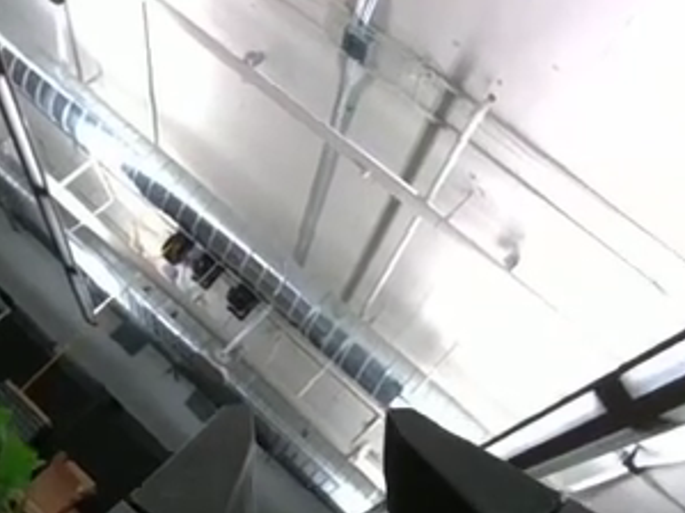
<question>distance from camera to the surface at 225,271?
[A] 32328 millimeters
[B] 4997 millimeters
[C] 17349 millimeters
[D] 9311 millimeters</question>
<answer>[B] 4997 millimeters</answer>
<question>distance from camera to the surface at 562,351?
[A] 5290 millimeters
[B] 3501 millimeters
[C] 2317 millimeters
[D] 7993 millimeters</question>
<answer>[B] 3501 millimeters</answer>
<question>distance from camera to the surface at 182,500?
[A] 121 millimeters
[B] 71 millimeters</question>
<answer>[B] 71 millimeters</answer>
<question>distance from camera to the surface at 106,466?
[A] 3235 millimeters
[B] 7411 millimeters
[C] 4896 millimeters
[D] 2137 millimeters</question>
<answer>[C] 4896 millimeters</answer>
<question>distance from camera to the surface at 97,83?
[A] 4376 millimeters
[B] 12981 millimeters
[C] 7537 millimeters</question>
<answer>[A] 4376 millimeters</answer>
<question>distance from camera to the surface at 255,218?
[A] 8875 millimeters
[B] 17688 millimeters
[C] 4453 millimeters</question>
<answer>[C] 4453 millimeters</answer>
